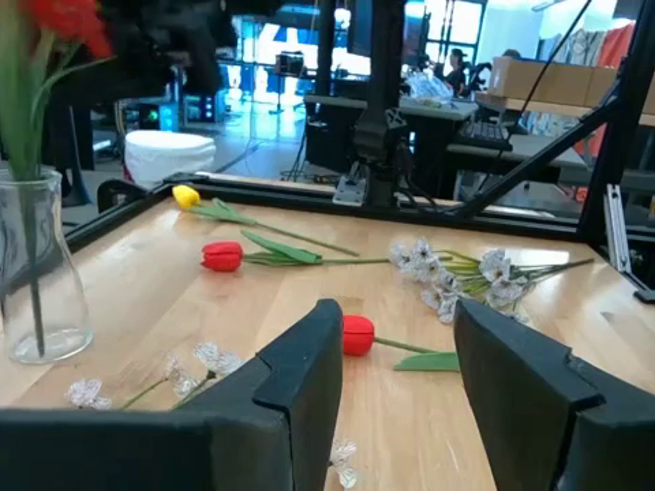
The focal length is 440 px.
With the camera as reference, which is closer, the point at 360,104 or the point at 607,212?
the point at 607,212

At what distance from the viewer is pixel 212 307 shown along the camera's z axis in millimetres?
458

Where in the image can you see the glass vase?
[37, 266]

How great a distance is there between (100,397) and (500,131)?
130.6 centimetres

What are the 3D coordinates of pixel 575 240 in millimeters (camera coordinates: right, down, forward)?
(426, -8, 728)

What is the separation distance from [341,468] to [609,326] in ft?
1.202

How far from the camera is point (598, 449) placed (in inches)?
2.03

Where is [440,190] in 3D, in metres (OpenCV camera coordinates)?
(0.320, -0.156, 1.235)

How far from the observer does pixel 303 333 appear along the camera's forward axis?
85 mm

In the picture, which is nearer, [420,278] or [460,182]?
[420,278]

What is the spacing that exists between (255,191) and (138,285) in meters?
0.350

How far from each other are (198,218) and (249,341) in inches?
13.34

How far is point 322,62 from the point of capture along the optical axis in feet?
4.181

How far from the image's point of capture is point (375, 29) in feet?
2.107

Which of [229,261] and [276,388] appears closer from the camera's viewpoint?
[276,388]

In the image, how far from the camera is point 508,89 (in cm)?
215.1

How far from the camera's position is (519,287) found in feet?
1.531

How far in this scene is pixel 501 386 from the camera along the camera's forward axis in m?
0.079
